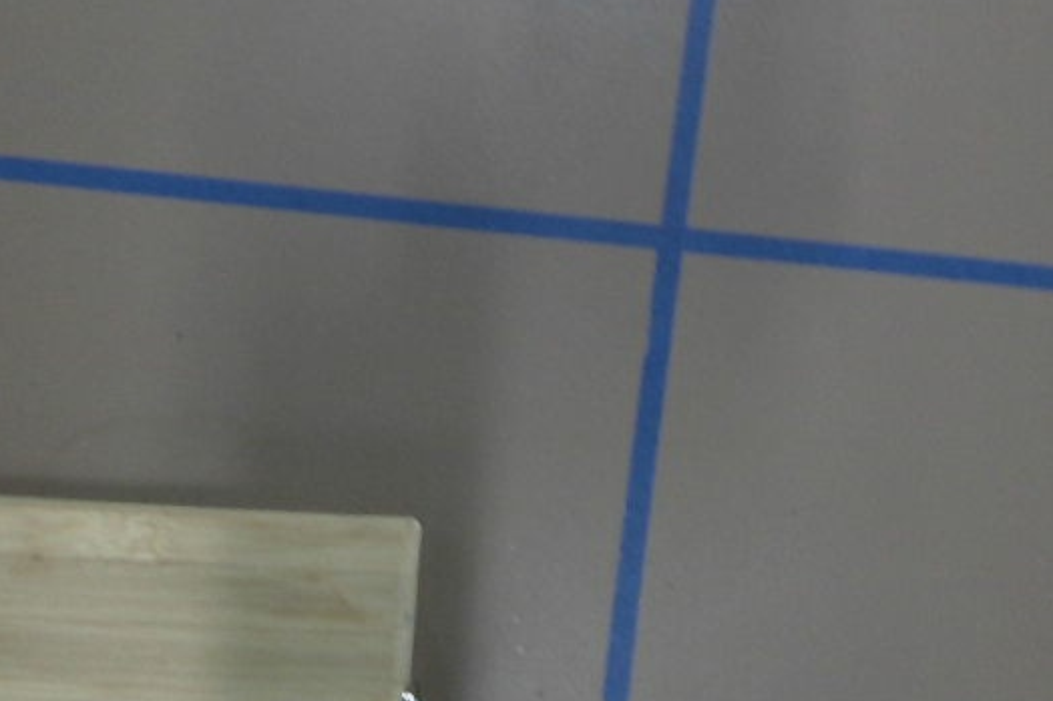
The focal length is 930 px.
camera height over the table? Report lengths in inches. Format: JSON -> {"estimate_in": 15}
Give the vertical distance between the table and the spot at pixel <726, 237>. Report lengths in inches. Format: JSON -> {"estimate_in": 0}
